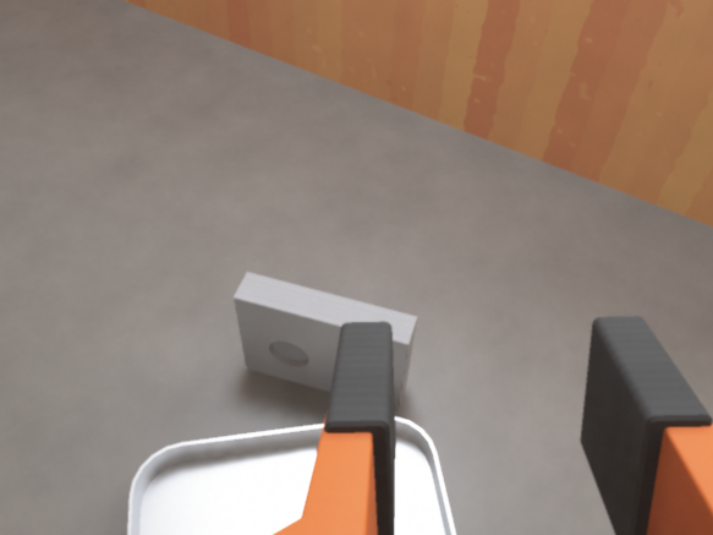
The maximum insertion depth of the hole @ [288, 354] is 0.5 centimetres.
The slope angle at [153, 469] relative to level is 89 deg.
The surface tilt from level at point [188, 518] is 0 deg.
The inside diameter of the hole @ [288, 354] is 3.0 centimetres.
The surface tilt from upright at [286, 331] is 0 deg.
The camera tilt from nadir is 40 deg.
